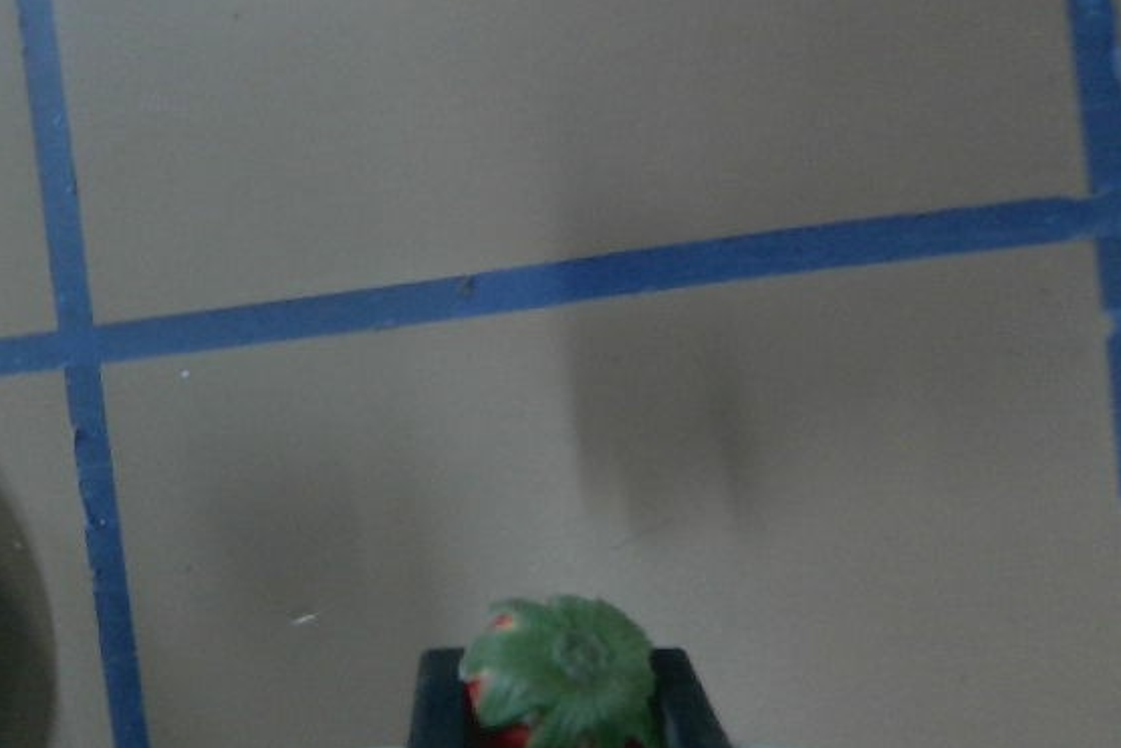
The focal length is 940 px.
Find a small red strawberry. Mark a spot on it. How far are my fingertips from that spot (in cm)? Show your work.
Where the fingertips would meet: pixel (553, 709), depth ≈ 16.0 cm
Small red strawberry: pixel (557, 676), depth ≈ 14.0 cm
Forward = object depth - fingertip depth = 14.0 - 16.0 = -2.0 cm
Right of the fingertips ≈ -0.1 cm
Down from the fingertips ≈ -1.2 cm
Total distance = √(forward² + right² + down²) = √((-2.0)² + (-0.1)² + (-1.2)²) = 2.3 cm
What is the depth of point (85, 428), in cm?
23.4
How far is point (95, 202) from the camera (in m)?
0.232
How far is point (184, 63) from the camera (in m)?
0.226
